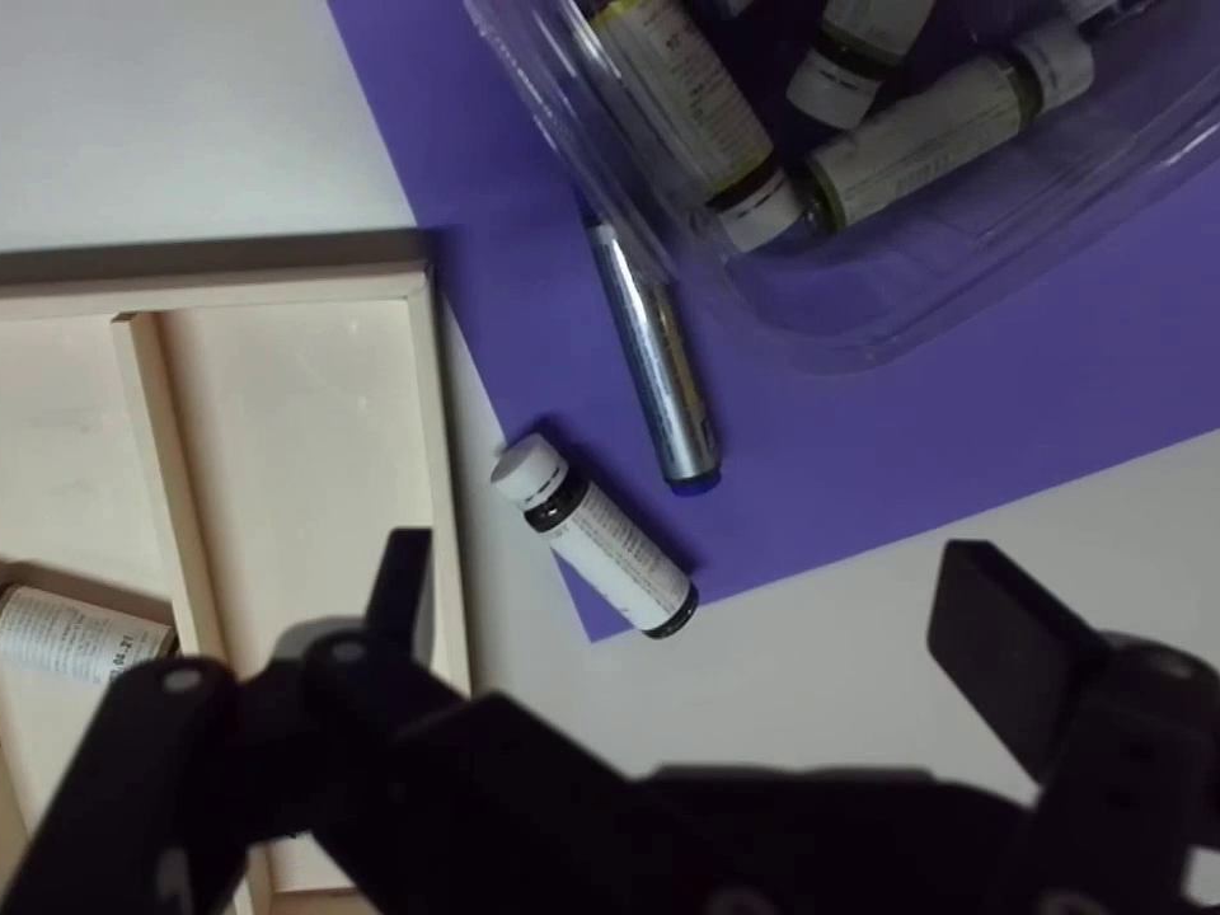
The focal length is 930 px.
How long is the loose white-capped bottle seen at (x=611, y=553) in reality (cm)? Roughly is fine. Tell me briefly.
Around 8 cm long.
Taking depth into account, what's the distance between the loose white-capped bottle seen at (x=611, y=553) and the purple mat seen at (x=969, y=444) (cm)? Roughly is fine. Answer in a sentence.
They're about 12 cm apart.
